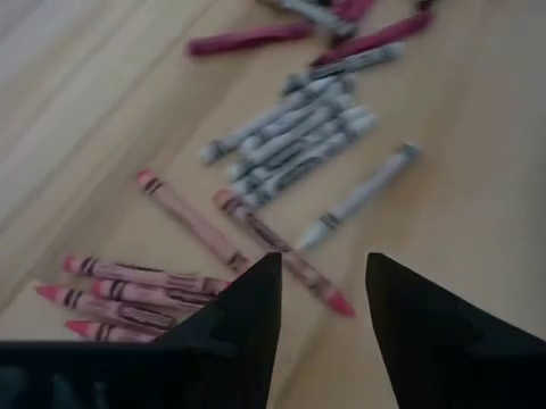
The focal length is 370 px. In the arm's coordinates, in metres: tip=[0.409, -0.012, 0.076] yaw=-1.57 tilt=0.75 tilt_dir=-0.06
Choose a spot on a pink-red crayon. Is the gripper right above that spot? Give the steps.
Pink-red crayon: at (229, 203)
Going straight down, the gripper lands at: (305, 308)
Offset right in the picture ≈ -0.040 m
Offset up in the picture ≈ 0.052 m
Picture right, in the arm's axes = (cos(yaw), sin(yaw)) = (cos(-1.57), sin(-1.57)) = (0.001, -1.000)
Picture up, in the arm's axes = (-sin(yaw), cos(yaw)) = (1.000, 0.001)
Move = offset right · picture right + offset up · picture up = -0.040 · (0.001, -1.000) + 0.052 · (1.000, 0.001) = (0.052, 0.040) m
Target = tip + move = (0.409, -0.012) + (0.052, 0.040) = (0.461, 0.028) m
Distance to move = √(0.052² + 0.040²) = 0.066 m
Lined up (within 0.02 m)? 0.066 ≥ 0.02, so no
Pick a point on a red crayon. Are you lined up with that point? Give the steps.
Red crayon: at (239, 40)
Going straight down, the gripper lands at: (305, 308)
Offset right in the picture ≈ -0.040 m
Offset up in the picture ≈ 0.160 m
Picture right, in the arm's axes = (cos(yaw), sin(yaw)) = (cos(-1.57), sin(-1.57)) = (0.001, -1.000)
Picture up, in the arm's axes = (-sin(yaw), cos(yaw)) = (1.000, 0.001)
Move = offset right · picture right + offset up · picture up = -0.040 · (0.001, -1.000) + 0.160 · (1.000, 0.001) = (0.160, 0.040) m
Target = tip + move = (0.409, -0.012) + (0.160, 0.040) = (0.569, 0.028) m
Distance to move = √(0.160² + 0.040²) = 0.165 m
Lined up (within 0.02 m)? 0.165 ≥ 0.02, so no
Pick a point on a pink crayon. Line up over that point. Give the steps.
Pink crayon: at (98, 331)
Going straight down, the gripper lands at: (305, 308)
Offset right in the picture ≈ -0.098 m
Offset up in the picture ≈ -0.012 m
Picture right, in the arm's axes = (cos(yaw), sin(yaw)) = (cos(-1.57), sin(-1.57)) = (0.001, -1.000)
Picture up, in the arm's axes = (-sin(yaw), cos(yaw)) = (1.000, 0.001)
Move = offset right · picture right + offset up · picture up = -0.098 · (0.001, -1.000) + (-0.012) · (1.000, 0.001) = (-0.012, 0.098) m
Target = tip + move = (0.409, -0.012) + (-0.012, 0.098) = (0.397, 0.086) m
Distance to move = √((-0.012)² + 0.098²) = 0.099 m
Lined up already (within 0.02 m)? 0.099 ≥ 0.02, so no
